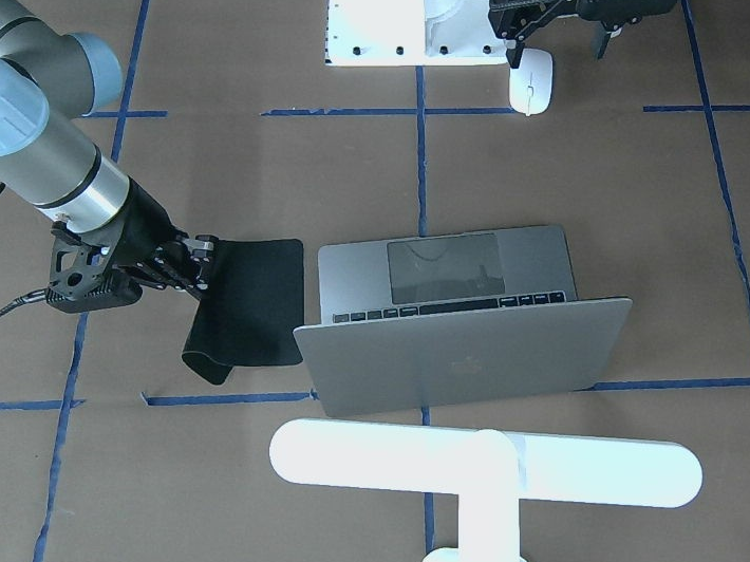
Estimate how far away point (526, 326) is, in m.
0.671
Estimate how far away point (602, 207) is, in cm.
95.5
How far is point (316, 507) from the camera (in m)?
0.780
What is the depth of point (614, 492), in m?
0.462
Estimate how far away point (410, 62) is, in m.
1.019
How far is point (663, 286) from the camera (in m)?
0.907
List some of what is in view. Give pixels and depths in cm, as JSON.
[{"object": "grey laptop", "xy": [453, 322], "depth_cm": 65.3}]
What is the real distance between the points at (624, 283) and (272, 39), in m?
0.605
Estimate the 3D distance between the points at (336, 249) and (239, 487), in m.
0.299
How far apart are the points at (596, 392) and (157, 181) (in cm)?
61.0
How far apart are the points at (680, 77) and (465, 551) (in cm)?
82.6
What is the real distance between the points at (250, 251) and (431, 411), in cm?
29.8
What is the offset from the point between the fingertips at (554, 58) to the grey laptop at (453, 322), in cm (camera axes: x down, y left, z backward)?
26.5, 9.9, 8.5
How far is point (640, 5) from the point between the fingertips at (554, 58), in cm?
17.2
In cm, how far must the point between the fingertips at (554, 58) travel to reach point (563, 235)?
24.9
